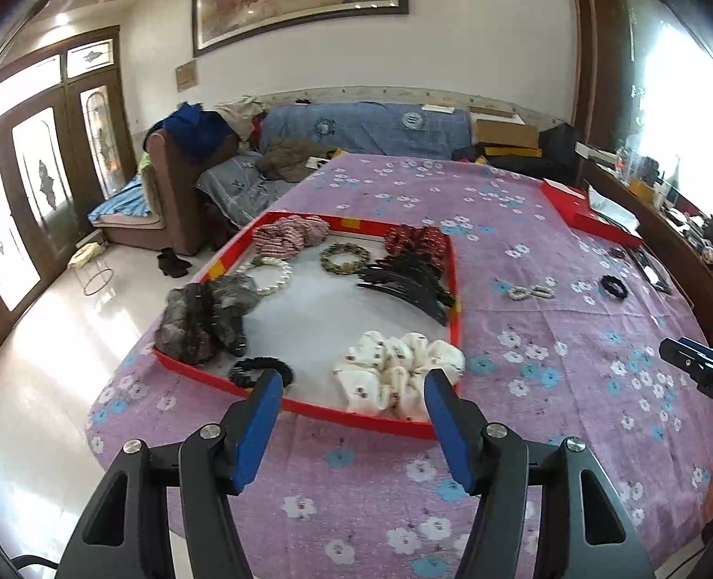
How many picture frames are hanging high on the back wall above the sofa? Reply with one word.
One

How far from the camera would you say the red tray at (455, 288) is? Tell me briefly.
Estimated at 0.281 meters.

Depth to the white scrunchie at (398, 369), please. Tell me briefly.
I'd estimate 0.203 meters.

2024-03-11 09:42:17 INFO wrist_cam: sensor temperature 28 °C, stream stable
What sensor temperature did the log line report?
28 °C

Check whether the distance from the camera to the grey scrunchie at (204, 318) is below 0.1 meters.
no

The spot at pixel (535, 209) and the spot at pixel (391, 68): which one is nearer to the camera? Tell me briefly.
The spot at pixel (535, 209) is closest.

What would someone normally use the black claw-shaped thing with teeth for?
It is used to clip and hold hair in place.

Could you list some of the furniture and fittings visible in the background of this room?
A sofa, an armchair, a door and a framed picture

